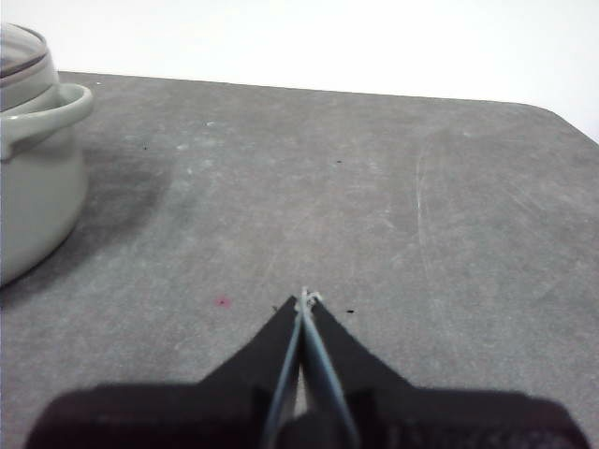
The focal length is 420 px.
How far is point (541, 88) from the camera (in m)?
0.695
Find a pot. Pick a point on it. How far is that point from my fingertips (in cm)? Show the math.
Where the fingertips would meet: pixel (306, 304), depth ≈ 13.4 cm
Pot: pixel (32, 169), depth ≈ 25.9 cm
Ahead = object depth − fingertip depth = 25.9 − 13.4 = 12.5 cm
Right of the fingertips ≈ -16.8 cm
Down from the fingertips ≈ -5.9 cm
Total distance = √(ahead² + right² + down²) = √(12.5² + (-16.8)² + (-5.9)²) = 21.8 cm
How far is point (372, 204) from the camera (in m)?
0.418
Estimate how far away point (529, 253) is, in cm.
36.4
